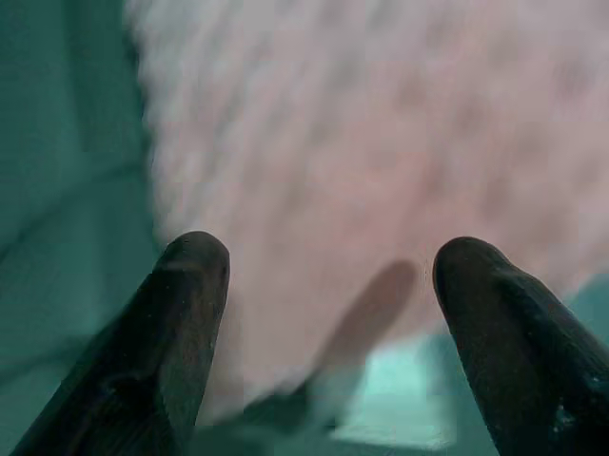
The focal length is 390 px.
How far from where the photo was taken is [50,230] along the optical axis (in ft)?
0.777

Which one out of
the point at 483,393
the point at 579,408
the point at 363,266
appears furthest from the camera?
the point at 363,266

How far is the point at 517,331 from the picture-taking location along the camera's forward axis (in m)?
0.068

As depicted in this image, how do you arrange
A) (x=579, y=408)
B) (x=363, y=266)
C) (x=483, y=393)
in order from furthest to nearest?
(x=363, y=266) → (x=483, y=393) → (x=579, y=408)

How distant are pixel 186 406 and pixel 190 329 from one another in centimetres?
1.4

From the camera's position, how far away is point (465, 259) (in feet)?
0.299

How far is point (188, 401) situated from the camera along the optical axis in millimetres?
72

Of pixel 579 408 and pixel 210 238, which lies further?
pixel 210 238

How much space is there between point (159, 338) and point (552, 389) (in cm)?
6.3

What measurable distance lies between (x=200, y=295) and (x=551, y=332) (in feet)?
0.208

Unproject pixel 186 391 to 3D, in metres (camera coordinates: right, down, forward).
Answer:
(-0.022, 0.030, 0.071)

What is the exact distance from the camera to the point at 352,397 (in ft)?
0.548

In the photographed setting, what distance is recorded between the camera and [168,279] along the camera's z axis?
2.93 inches

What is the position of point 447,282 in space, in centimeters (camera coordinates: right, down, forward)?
(3.5, 1.4, 9.7)

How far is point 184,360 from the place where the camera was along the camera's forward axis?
69 mm

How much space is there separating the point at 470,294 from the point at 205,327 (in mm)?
58

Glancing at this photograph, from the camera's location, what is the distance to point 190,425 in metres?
0.076

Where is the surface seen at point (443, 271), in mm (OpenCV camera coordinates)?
(35, 11, 99)

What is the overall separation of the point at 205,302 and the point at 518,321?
0.060m

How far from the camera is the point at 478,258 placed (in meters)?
0.089

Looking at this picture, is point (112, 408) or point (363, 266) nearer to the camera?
point (112, 408)
